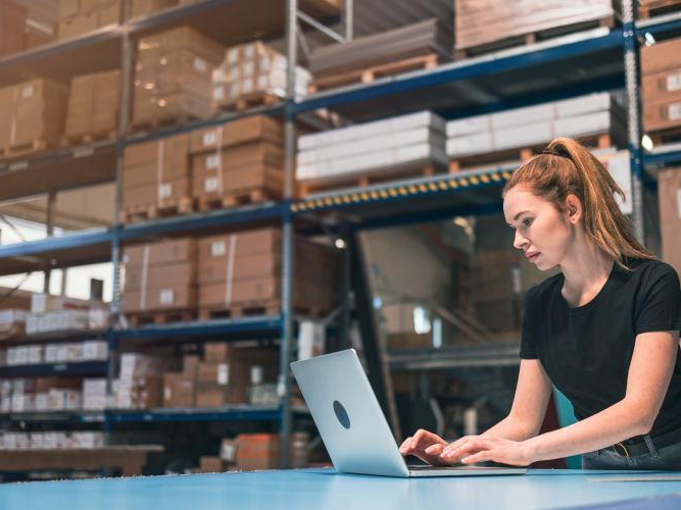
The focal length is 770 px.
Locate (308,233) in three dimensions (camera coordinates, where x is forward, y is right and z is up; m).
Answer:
(8.24, -0.34, 0.23)

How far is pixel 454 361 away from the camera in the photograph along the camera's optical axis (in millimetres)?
10625

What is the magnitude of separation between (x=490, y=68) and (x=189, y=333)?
3.66 meters

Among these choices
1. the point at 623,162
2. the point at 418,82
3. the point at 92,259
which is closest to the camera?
the point at 623,162

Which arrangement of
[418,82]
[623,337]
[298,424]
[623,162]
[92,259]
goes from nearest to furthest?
[623,337]
[623,162]
[418,82]
[298,424]
[92,259]

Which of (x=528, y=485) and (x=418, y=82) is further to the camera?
(x=418, y=82)

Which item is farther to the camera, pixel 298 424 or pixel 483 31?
pixel 298 424

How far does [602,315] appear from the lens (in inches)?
85.6

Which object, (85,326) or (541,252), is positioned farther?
(85,326)

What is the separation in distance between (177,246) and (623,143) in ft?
13.3

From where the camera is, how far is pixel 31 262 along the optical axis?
1064 cm

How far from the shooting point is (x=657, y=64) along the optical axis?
5.28m

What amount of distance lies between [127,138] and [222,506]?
732cm

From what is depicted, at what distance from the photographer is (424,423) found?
25.5 ft

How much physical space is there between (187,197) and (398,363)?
476cm

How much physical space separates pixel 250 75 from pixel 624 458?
5839 mm

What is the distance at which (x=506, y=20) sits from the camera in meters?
6.08

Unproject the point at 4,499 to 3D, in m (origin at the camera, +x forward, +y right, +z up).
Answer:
(1.37, -0.60, -0.44)

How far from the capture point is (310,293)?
24.1ft

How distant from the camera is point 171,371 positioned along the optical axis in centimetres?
826

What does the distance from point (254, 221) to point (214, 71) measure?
1.53m

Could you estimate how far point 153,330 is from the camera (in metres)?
7.59

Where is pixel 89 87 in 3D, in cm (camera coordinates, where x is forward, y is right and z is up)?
(841, -275, 184)
